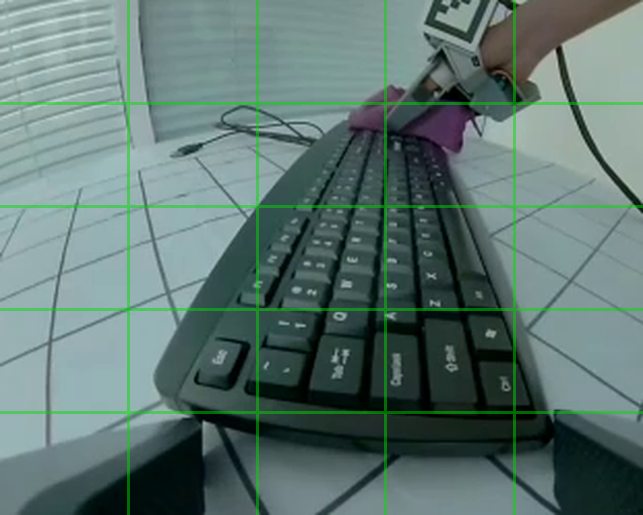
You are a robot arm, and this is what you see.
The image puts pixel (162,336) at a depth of 5.7 inches.
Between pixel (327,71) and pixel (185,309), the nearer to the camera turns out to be pixel (185,309).
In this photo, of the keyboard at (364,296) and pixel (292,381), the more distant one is the keyboard at (364,296).
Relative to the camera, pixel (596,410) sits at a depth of 3.6 inches.
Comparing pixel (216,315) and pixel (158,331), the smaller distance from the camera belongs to pixel (216,315).
